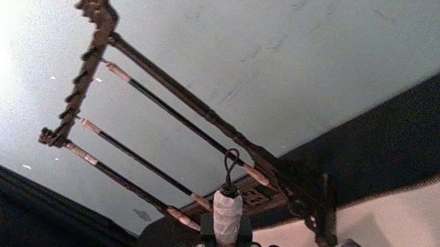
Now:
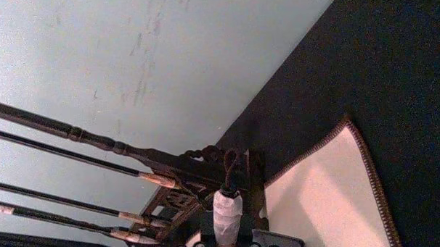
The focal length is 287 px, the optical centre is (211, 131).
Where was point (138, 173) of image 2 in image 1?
[243, 163]
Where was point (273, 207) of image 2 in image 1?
[345, 228]
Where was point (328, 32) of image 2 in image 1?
[433, 96]
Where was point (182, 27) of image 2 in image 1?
[300, 52]
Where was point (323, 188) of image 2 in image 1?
[410, 223]
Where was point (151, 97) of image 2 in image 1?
[238, 101]
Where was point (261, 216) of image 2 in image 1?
[331, 233]
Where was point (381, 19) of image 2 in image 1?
out of view
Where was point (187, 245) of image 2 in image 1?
hidden
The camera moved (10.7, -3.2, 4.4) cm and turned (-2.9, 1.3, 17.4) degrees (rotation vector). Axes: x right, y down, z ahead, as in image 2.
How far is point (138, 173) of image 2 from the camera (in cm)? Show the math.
In image 1: (243, 163)
Lens distortion: small
Corrected for the turn = (243, 163) rotated by (2.9, -1.3, -17.4) degrees = (242, 139)
Disparity in x = 242 - 138 = 104 px
Pixels from centre = 242 - 211 = 31 px
Depth = (focal length * move right - pixels from centre * move ahead) / disparity = (287 * 10.7 - 31 * 4.4) / 104 = (3070.9 - 136.4) / 104 = 2934.5 / 104 = 28.2 cm
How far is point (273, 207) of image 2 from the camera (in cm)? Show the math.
In image 1: (345, 228)
Lens distortion: small
Corrected for the turn = (345, 228) rotated by (2.9, -1.3, -17.4) degrees = (356, 169)
Disparity in x = 356 - 273 = 83 px
Pixels from centre = 356 - 211 = 145 px
Depth = (focal length * move right - pixels from centre * move ahead) / disparity = (287 * 10.7 - 145 * 4.4) / 83 = (3070.9 - 638) / 83 = 2432.9 / 83 = 29.3 cm
